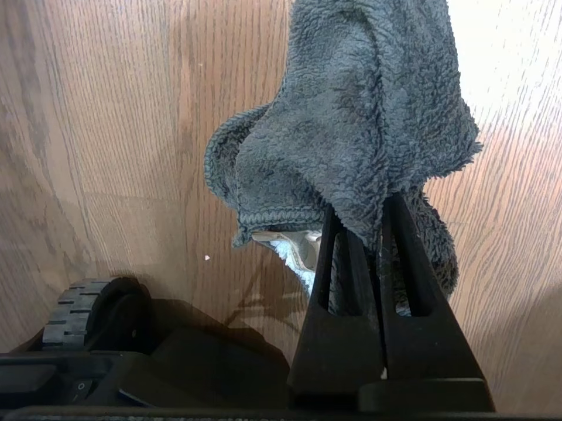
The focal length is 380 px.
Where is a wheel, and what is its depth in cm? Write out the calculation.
Position in the image: (79, 314)
Edges: (67, 289), (102, 328)
Apparent size = √((102 - 67)² + (328 - 289)²) = 52 px
Real size ≈ 6.6 cm
Distance = focal length × real size / apparent size = 380 × 6.6 / 52 = 48.2 cm
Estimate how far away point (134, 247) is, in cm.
52.4
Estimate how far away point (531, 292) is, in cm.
51.8
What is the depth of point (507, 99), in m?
0.416
